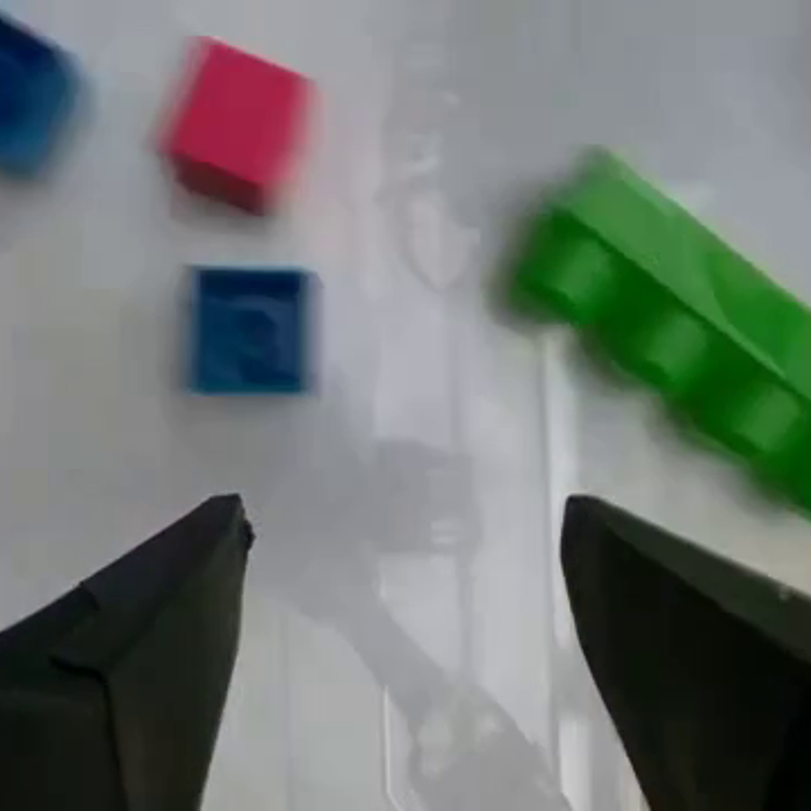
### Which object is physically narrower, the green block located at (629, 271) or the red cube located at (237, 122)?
the red cube

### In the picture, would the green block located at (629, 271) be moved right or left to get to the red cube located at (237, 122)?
left

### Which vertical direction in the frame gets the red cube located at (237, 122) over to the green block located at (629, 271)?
down

